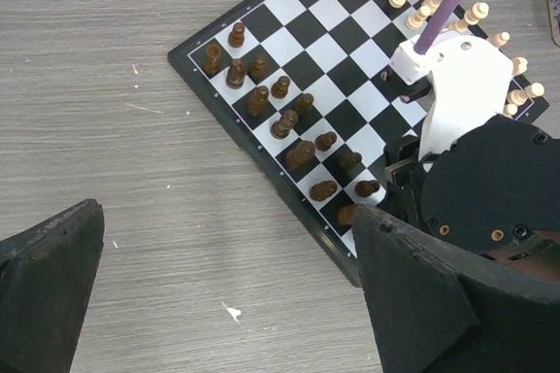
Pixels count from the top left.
the dark pawn at [286, 121] horizontal side vs hand: right
the checkered board at [326, 29] side relative to gripper (left/right): right
the checkered board at [326, 29] forward distance from tips along the approach axis: 11.3 in
